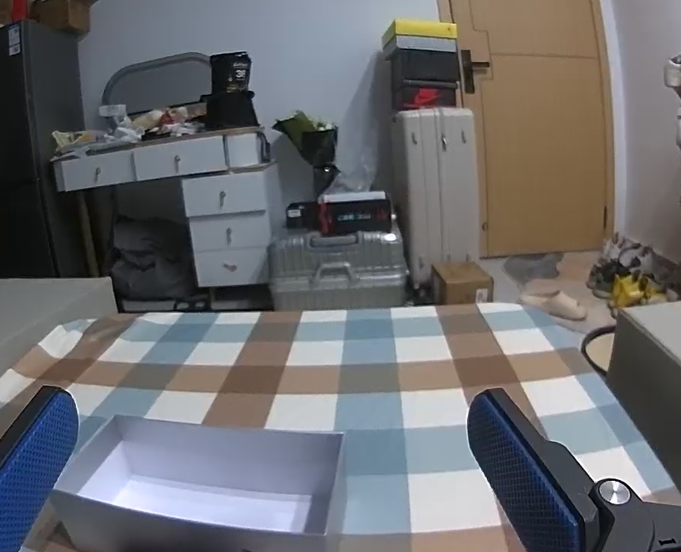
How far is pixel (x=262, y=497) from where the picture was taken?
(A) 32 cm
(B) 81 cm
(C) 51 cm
A
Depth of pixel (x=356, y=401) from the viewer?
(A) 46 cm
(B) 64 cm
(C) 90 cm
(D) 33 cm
A
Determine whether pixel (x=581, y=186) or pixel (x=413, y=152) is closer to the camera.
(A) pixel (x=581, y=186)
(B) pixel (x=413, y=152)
B
